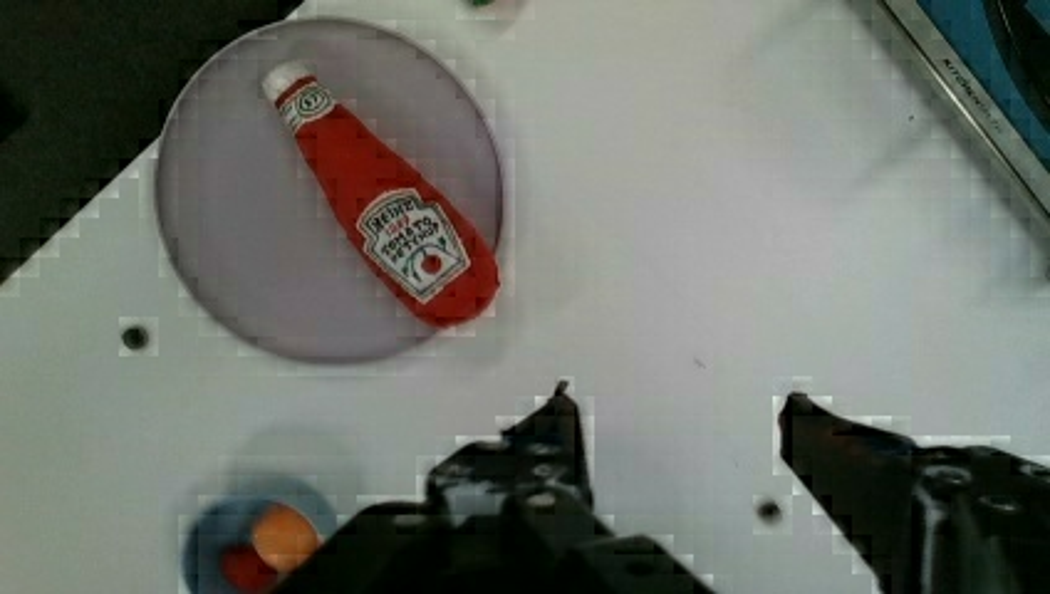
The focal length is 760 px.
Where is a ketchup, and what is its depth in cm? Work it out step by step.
Location: (424, 251)
Edges: (265, 77), (479, 311)
Size in pixels = √((479 - 265)² + (311 - 77)²) = 317 px
Actual size ≈ 20.8 cm
Depth = focal length × actual size / size in pixels = 760 × 20.8 / 317 = 49.9 cm
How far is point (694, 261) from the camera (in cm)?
53.6
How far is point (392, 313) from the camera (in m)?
0.527
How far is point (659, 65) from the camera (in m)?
0.532
